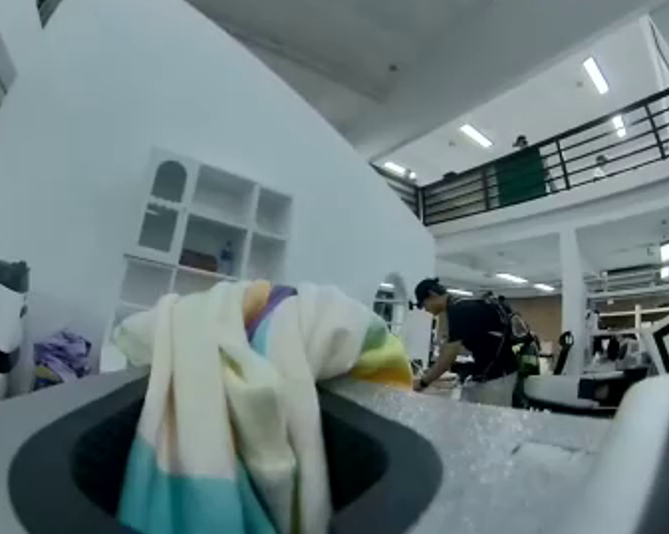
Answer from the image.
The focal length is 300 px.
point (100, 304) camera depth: 147.1 cm
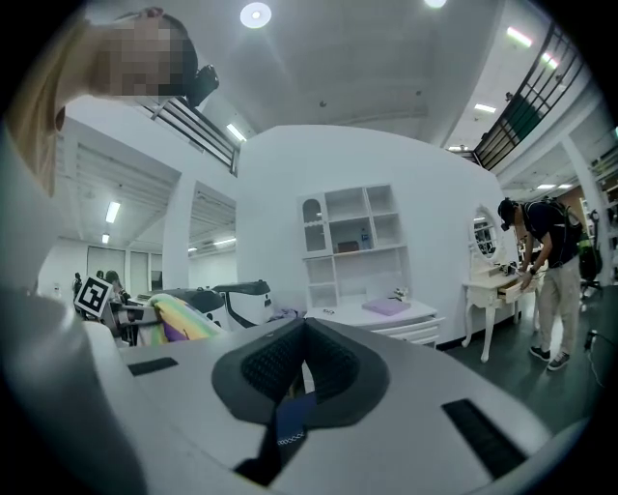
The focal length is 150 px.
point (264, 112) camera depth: 363.3 cm
